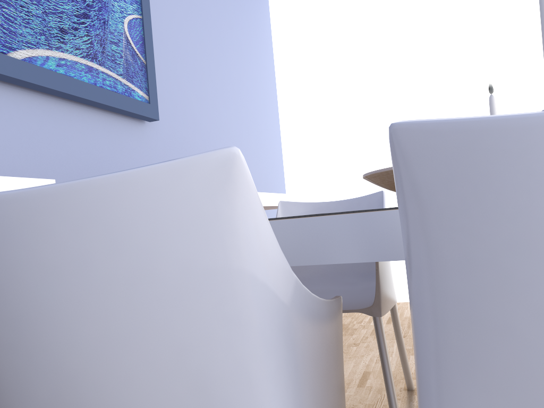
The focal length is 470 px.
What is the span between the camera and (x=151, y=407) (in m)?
0.46

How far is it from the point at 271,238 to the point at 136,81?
64.7 inches

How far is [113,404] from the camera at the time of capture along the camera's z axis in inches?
18.4

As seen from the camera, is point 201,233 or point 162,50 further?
point 162,50

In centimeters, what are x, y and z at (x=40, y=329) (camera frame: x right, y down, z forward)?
(-23, 12, 47)

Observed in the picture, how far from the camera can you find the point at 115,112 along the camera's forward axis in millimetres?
1859

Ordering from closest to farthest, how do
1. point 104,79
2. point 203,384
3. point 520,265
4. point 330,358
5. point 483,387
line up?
point 520,265 → point 483,387 → point 203,384 → point 330,358 → point 104,79

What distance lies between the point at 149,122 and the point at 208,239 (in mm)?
1790

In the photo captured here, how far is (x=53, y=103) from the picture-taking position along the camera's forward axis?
1592 mm

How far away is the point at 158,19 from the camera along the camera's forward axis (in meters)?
2.27

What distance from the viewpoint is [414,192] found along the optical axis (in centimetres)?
39

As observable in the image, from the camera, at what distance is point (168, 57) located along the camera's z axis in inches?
91.6

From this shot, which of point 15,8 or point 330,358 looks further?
point 15,8

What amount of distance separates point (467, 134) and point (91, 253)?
0.34 m

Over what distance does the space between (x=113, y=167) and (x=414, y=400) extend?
4.77 ft

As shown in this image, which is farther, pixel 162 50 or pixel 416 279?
pixel 162 50

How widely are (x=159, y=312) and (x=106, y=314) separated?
0.05 metres

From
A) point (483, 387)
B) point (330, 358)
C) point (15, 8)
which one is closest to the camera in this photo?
point (483, 387)

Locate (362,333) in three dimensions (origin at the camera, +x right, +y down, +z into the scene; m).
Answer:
(0.53, 0.76, 2.78)

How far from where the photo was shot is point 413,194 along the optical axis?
389mm

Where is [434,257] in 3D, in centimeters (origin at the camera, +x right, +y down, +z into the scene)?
(13, 4, 39)

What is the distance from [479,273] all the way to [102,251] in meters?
0.33

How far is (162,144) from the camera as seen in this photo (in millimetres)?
2201
